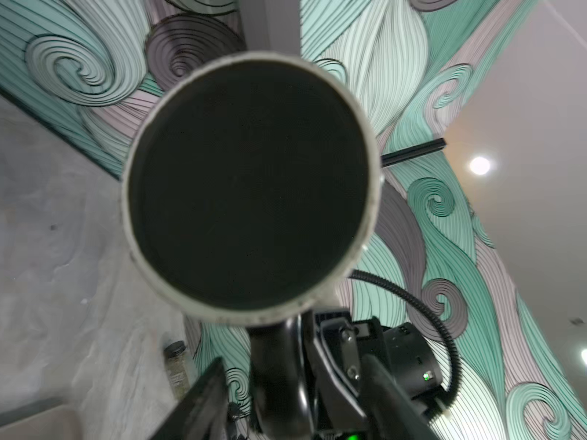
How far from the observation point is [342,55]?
48.3cm

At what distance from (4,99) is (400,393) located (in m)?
0.541

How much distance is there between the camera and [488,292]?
72.8cm

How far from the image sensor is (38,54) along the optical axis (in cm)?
34.8

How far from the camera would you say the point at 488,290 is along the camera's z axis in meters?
0.730

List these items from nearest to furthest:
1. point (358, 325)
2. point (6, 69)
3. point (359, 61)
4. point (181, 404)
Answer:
point (181, 404), point (358, 325), point (6, 69), point (359, 61)

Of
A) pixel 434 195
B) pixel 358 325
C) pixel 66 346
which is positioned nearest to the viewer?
pixel 358 325

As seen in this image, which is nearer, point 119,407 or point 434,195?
point 119,407

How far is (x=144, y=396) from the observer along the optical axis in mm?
433

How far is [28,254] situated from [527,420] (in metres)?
1.078

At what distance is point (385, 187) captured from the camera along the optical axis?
0.850 m

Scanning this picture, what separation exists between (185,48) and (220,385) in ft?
1.537

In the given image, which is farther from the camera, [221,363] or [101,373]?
[101,373]

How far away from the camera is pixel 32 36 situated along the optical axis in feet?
1.086

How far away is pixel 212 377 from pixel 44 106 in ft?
1.766

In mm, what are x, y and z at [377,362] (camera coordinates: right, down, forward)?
(30, 48, 87)

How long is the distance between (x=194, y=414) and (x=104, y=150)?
1.978ft

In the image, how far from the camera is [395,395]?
7.1 centimetres

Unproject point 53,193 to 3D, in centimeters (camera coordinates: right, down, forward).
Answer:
(-36.3, -3.8, 37.2)

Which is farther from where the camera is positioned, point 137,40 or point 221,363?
point 137,40

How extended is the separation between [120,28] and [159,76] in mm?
77

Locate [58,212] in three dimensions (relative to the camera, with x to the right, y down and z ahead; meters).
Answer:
(-0.355, -0.010, 0.371)

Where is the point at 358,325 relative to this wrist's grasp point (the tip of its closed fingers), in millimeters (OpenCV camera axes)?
(50, 21, 91)

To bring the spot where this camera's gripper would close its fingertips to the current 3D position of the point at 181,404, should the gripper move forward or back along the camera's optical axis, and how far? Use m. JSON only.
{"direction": "back", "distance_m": 0.024}

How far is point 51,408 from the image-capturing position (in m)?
0.282

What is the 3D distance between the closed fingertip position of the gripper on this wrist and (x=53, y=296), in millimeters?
396

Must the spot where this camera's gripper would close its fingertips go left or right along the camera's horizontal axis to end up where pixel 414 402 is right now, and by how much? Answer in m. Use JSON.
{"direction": "right", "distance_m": 0.094}
